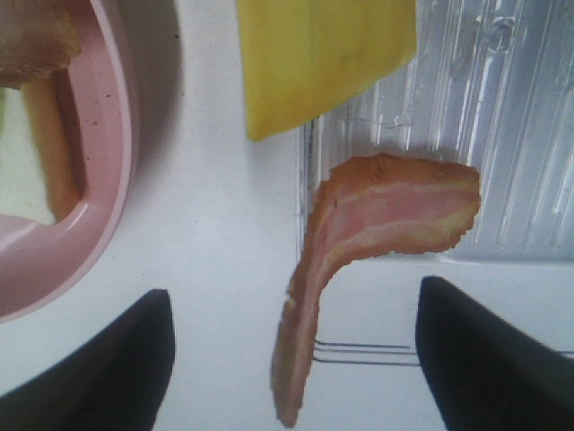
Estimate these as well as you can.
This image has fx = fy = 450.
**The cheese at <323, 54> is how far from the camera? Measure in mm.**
about 110 mm

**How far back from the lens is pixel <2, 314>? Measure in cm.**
about 18.2 cm

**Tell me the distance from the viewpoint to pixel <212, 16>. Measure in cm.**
about 15.9 cm

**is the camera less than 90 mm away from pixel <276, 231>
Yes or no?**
no

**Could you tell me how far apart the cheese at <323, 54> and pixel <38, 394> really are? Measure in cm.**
about 9.1 cm

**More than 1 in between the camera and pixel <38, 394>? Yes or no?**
yes

